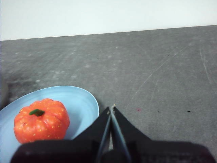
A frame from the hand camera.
Measured in 3D, the distance from the pumpkin at pixel (41, 120) to the blue plate at pixel (83, 101) is 4.4 in.
The estimated depth of the spot at pixel (12, 113) from the camera is 12.2 in.
distance from the spot at pixel (183, 29) to the spot at pixel (100, 55) is roughly 15.9 in
The camera is separated from the blue plate at pixel (83, 101) by 12.7 in.
